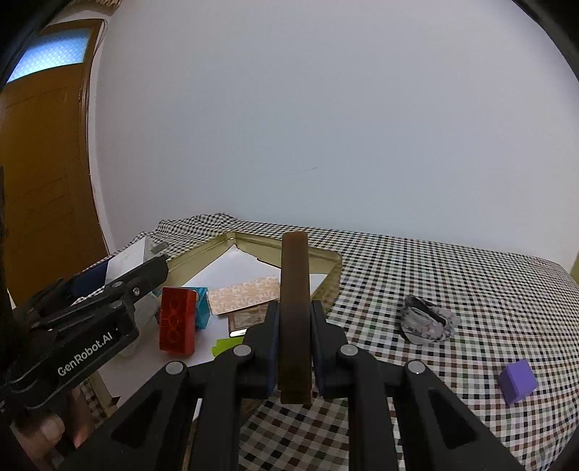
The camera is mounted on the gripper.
- Depth of the point at (294,380) from the viewer in millimetres?
- 89 mm
- What's the range from the camera to the point at (320,371) in millimetres?
- 73 mm
- Compared with the point at (464,171), is the point at (358,360) closer to the camera?
- yes
- How far from the camera would you say the point at (418,135) is in millimetres?
- 381 mm
